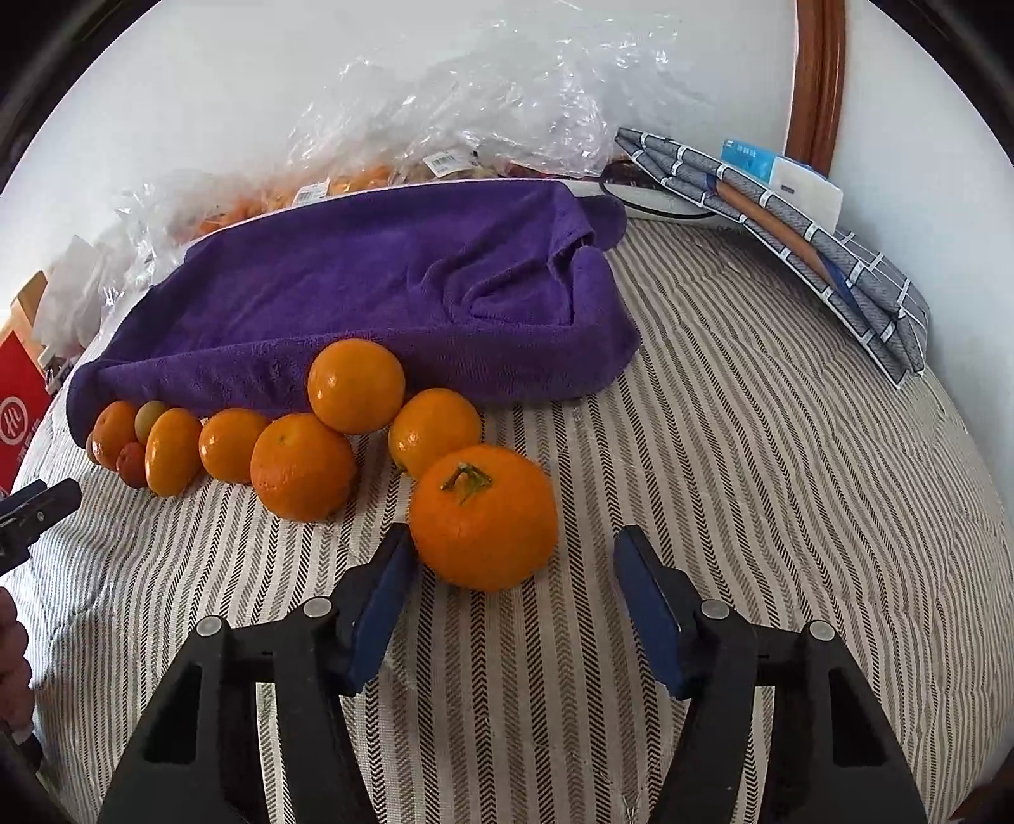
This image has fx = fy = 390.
- width (the orange @ x=480, y=508): 4.0 cm
- camera-to-purple towel @ x=487, y=284 distance: 20.1 cm
